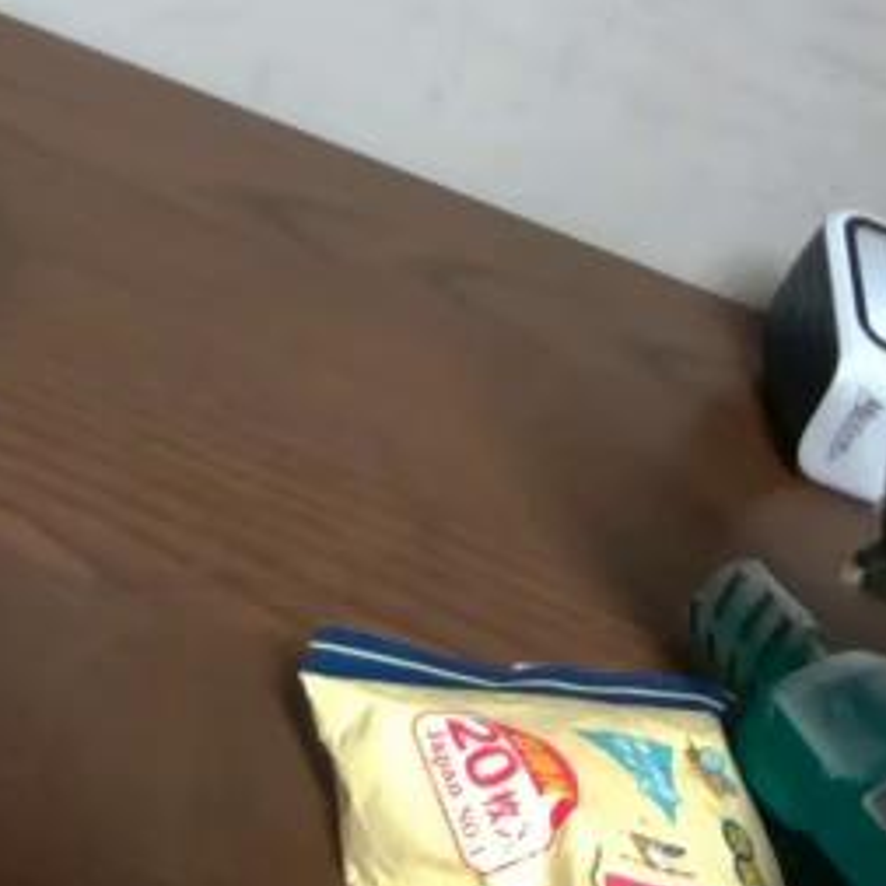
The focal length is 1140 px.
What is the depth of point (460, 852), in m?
0.254
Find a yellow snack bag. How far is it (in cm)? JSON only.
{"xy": [551, 835], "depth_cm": 25.6}
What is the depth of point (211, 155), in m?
0.544
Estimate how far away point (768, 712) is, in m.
0.306
